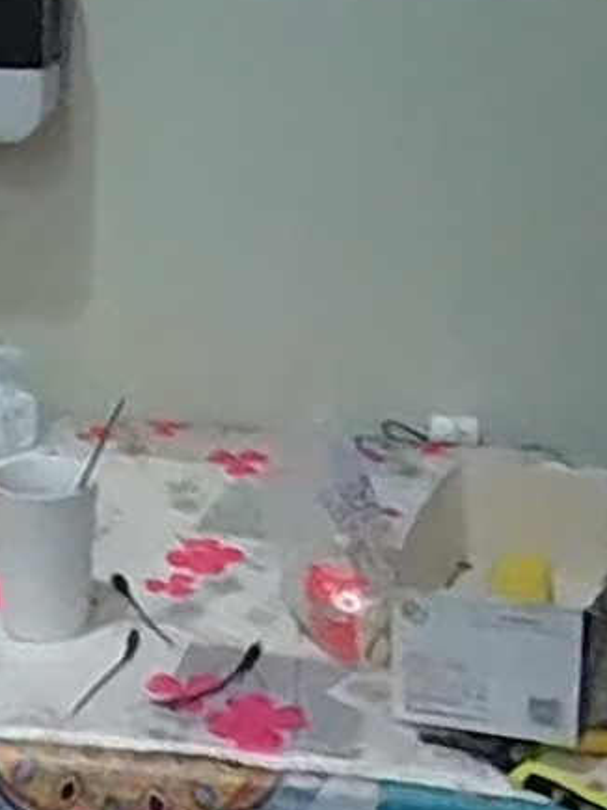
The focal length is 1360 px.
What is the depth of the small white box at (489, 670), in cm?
88.0
